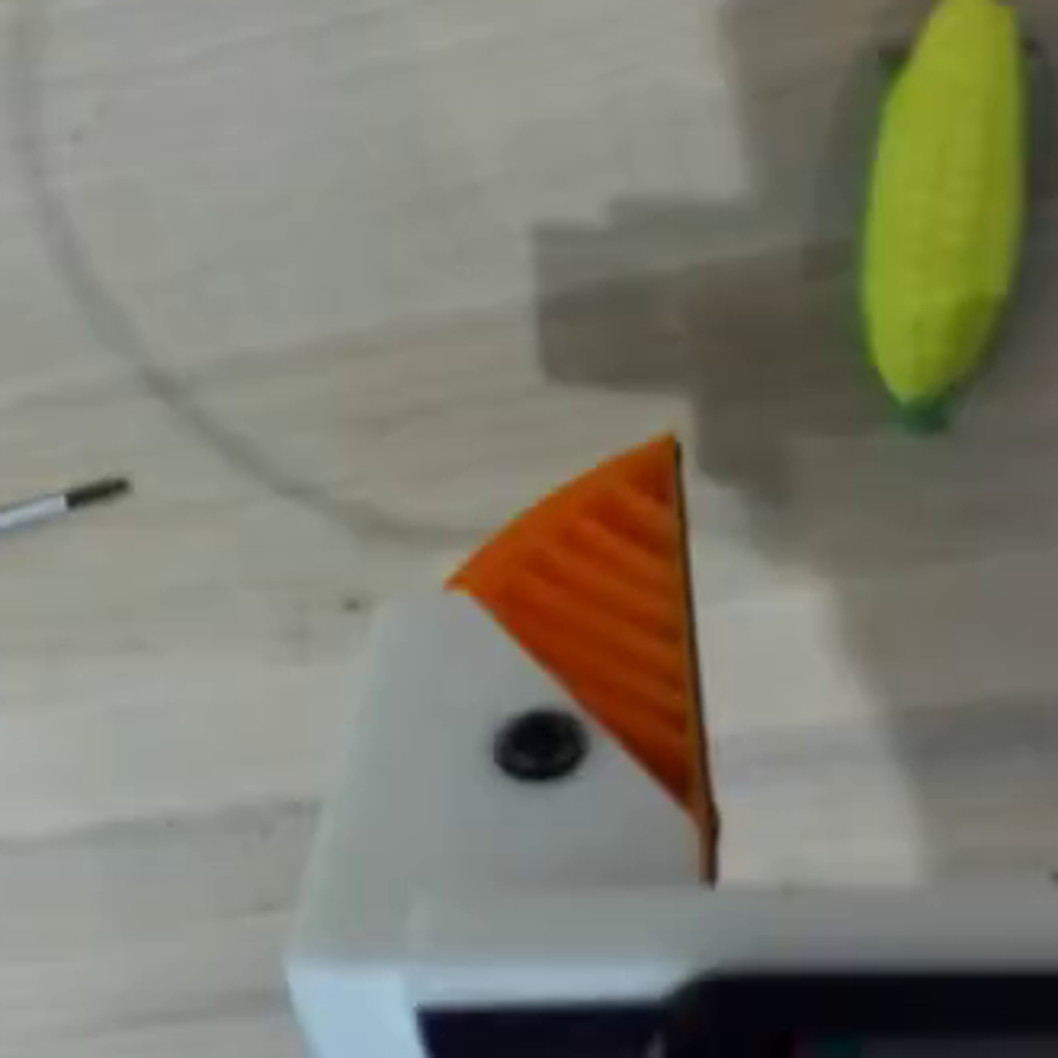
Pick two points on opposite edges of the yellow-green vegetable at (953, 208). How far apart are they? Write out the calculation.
Actual span ~ 3.2 cm
Edges: (871, 196), (1021, 218)
Span in pixels = sqrt((1021 - 871)**2 + (218 - 196)**2) = 152 px
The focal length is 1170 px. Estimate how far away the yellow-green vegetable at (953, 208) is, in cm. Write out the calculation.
Depth = focal length * actual span / span in pixels = 1170 * 3.2 / 152 = 24.6 cm
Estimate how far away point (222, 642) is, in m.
0.329
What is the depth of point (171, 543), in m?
0.320
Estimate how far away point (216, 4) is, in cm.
27.5
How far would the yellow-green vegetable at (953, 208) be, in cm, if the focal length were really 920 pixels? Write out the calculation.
Depth = focal length * actual span / span in pixels = 920 * 3.2 / 152 = 19.4 cm
